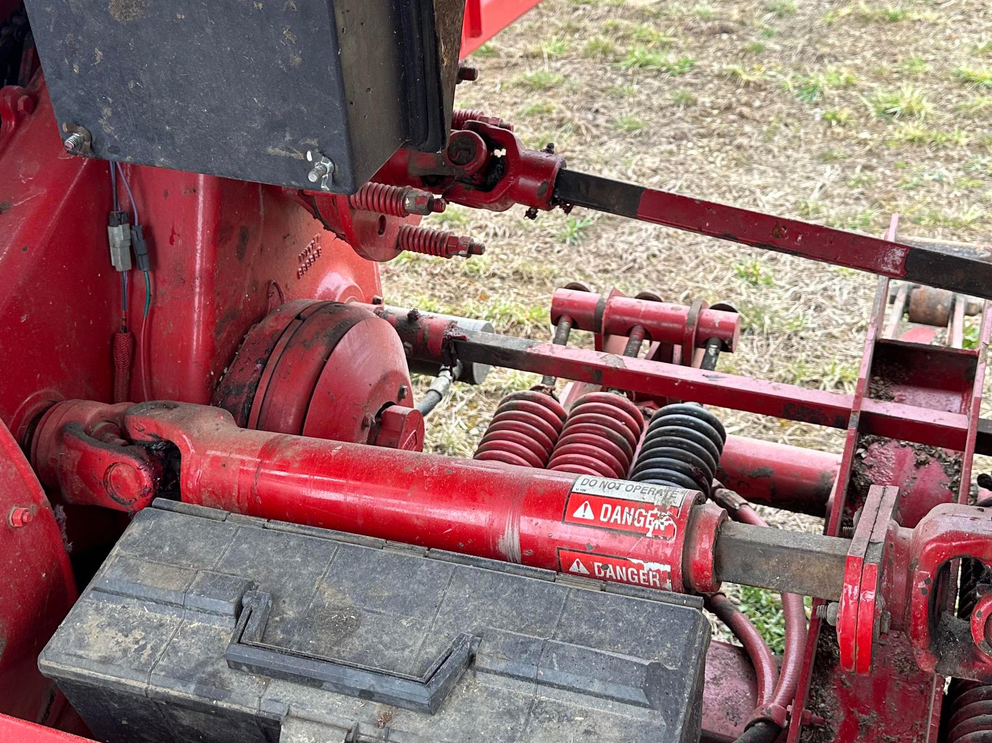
Query: Length of the metal tube located at column 442, row 498 (longest side), in metres?
Result: I make the metal tube located at column 442, row 498 about 0.45 meters.
Query: Of the metal tube located at column 442, row 498 and the metal linkage rod located at column 798, row 236, which is a longer way from the camera?
Result: The metal linkage rod is farther.
Query: I'd like to know the distance between the metal linkage rod located at column 798, row 236 and the metal tube located at column 442, row 498. Measure in metres.
Result: I get 0.49 meters.
